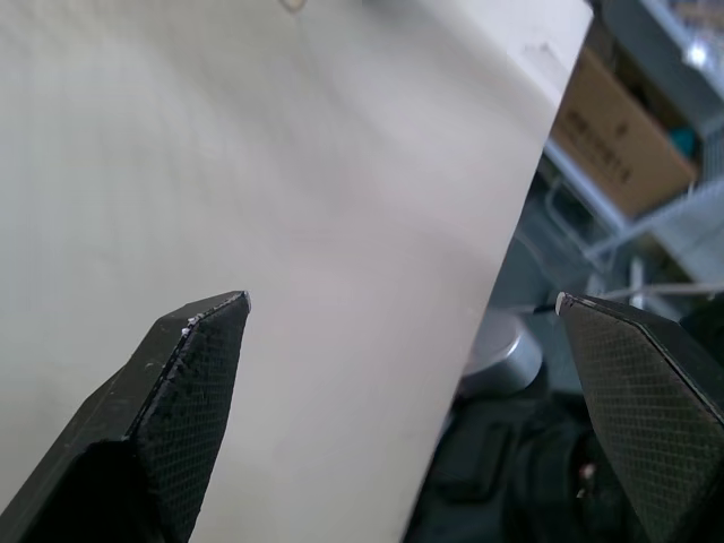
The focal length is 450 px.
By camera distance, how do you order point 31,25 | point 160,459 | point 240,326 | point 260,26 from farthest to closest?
1. point 260,26
2. point 31,25
3. point 240,326
4. point 160,459

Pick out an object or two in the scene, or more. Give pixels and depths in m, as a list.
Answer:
- bare table (284, 170): 0.196 m

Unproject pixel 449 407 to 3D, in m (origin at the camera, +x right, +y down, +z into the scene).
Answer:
(0.036, 0.058, 0.188)

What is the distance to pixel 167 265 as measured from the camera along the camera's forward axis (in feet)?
0.490

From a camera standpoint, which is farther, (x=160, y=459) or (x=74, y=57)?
(x=74, y=57)

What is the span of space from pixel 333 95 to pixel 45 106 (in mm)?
132

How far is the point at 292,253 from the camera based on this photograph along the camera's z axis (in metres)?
0.178

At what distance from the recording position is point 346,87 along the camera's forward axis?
0.811 ft

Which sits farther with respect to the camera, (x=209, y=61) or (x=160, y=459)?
(x=209, y=61)

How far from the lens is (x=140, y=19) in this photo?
0.631ft

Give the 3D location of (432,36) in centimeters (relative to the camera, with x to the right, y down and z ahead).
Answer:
(5.1, -17.4, 33.0)

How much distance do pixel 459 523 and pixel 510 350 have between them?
0.154m

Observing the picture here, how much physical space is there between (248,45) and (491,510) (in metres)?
0.291

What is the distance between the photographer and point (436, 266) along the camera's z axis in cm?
22.2

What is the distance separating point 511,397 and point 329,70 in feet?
0.939

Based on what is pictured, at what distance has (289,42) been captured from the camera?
0.238m

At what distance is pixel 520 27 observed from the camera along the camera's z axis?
1.460ft

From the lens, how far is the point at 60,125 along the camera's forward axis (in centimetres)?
15.2
